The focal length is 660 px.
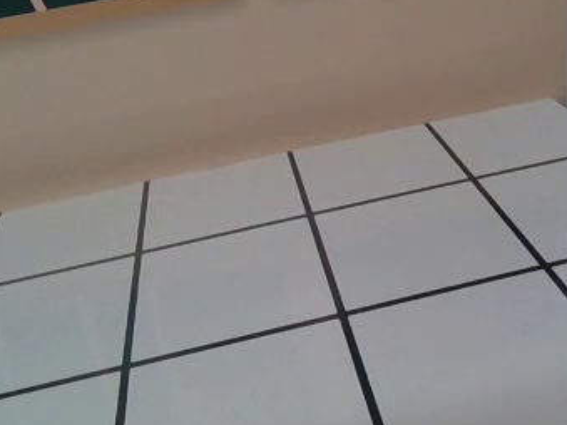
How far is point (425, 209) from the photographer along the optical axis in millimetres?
368

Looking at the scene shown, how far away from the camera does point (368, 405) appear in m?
0.247

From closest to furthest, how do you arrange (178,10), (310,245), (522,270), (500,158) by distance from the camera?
(522,270), (310,245), (500,158), (178,10)

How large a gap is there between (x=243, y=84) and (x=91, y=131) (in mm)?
110

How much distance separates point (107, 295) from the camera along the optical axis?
0.354m

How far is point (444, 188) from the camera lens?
388 mm

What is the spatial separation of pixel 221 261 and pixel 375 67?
0.206 metres

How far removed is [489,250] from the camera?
0.323 meters

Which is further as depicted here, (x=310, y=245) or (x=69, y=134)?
(x=69, y=134)

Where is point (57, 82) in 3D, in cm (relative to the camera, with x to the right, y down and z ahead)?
(-14.8, -8.4, 47.2)

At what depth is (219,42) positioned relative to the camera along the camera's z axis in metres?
0.471

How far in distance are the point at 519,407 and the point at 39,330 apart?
234mm

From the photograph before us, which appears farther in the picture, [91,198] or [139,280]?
[91,198]

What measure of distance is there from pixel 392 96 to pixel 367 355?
0.270 meters

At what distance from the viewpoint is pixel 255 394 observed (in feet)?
0.872

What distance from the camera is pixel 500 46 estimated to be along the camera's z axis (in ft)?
1.603

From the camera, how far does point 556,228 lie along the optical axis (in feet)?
1.075

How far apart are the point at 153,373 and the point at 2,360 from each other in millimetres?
81

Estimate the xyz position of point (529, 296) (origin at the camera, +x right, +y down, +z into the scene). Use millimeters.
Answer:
(111, 38, 285)

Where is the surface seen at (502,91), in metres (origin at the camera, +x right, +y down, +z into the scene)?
(0.167, -0.092, 0.501)

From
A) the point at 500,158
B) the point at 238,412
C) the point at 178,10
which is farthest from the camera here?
the point at 178,10

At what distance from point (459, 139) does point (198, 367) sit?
247mm
